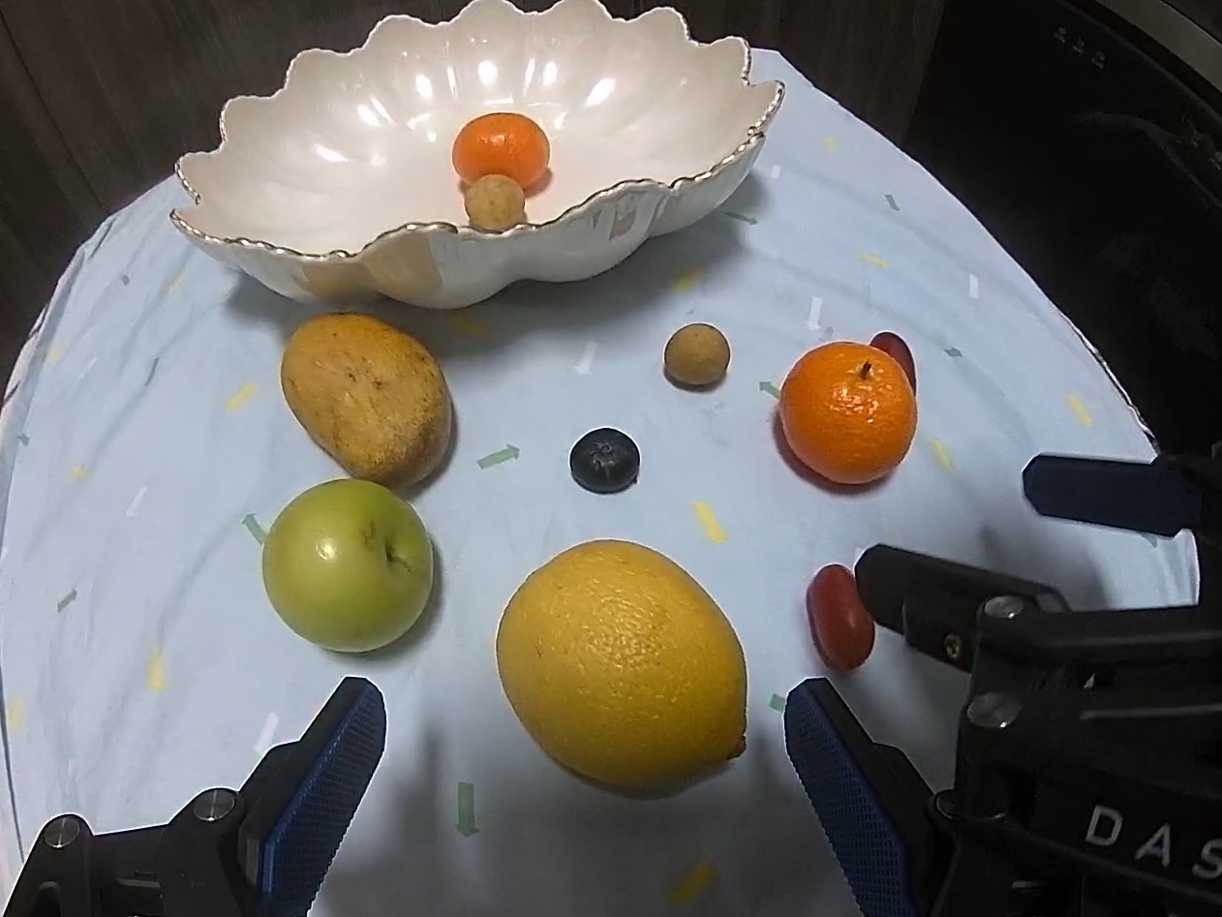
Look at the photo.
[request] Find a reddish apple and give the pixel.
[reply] I don't see a reddish apple.
[request] Give the pixel coordinates of a blueberry.
[reply] x=605, y=459
[request] Not the length, the width: how wide is the big lemon?
[reply] about 5.0 centimeters
[request] Point to a red grape tomato, then give the depth in centimetres.
[reply] x=839, y=616, 15.5 centimeters
